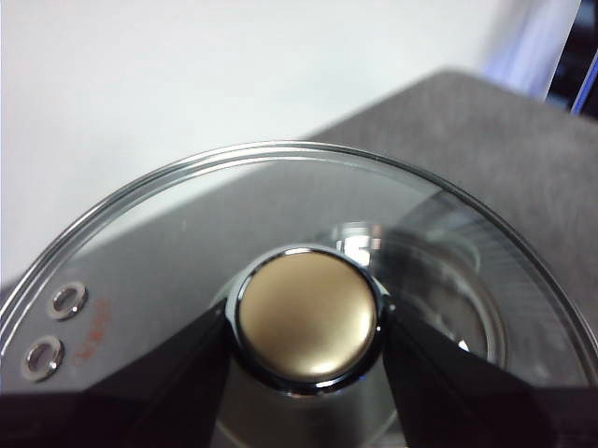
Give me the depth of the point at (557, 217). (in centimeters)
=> 65.4
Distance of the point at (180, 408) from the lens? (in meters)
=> 0.087
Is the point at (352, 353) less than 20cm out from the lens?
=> yes
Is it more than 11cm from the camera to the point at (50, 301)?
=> yes
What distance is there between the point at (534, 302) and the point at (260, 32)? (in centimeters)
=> 59.1
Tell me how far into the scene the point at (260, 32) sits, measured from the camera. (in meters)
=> 0.644
